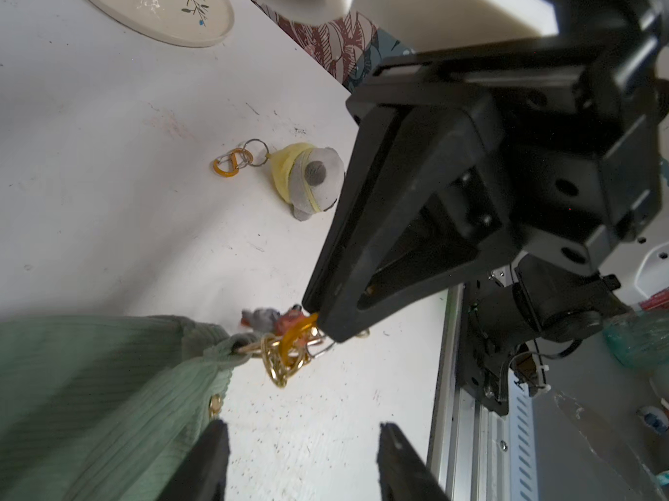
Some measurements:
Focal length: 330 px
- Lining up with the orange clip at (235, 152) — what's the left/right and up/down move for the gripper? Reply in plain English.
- Before approaching the orange clip at (235, 152), the arm must first move 7.6cm to the left and 1.4cm up.
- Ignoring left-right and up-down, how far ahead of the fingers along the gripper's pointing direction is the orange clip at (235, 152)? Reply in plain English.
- Depth-wise, along the approach, the orange clip at (235, 152) lies in front of the fingers by 29.9cm.
